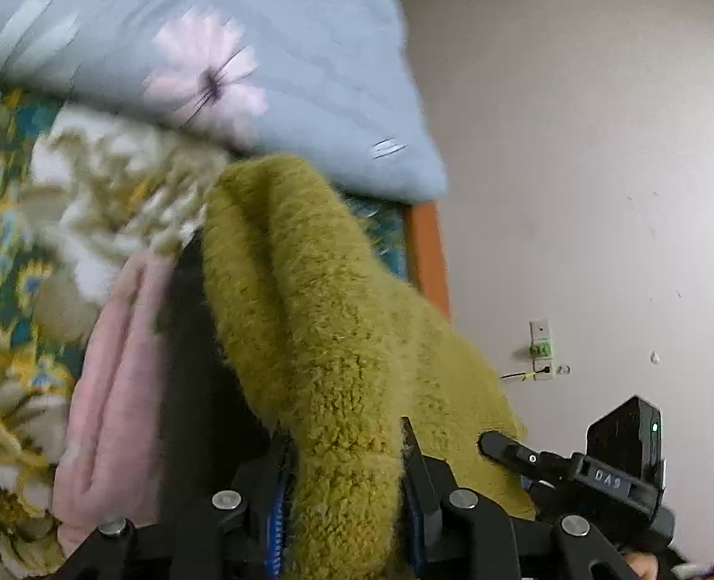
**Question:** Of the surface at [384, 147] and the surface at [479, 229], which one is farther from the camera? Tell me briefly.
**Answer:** The surface at [479, 229] is more distant.

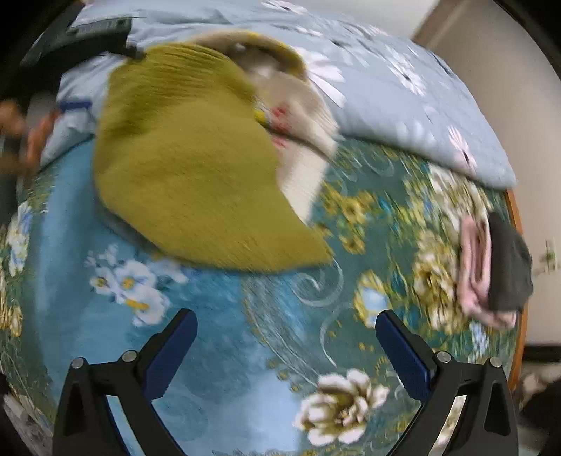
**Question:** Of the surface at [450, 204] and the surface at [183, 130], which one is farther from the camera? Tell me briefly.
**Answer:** The surface at [450, 204] is more distant.

